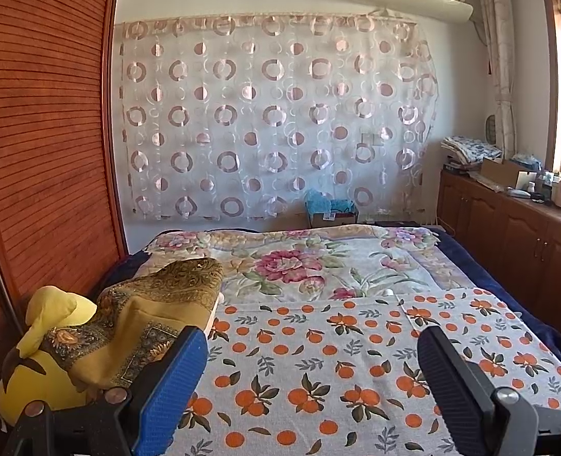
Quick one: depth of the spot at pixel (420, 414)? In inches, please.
11.6 in

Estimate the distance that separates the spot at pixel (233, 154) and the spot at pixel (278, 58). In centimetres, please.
71.4 cm

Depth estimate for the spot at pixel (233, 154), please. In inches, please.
81.8 in

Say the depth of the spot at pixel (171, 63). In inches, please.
72.8 in

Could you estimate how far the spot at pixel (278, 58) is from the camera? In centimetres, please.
190.0 cm

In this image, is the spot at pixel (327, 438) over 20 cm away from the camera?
yes

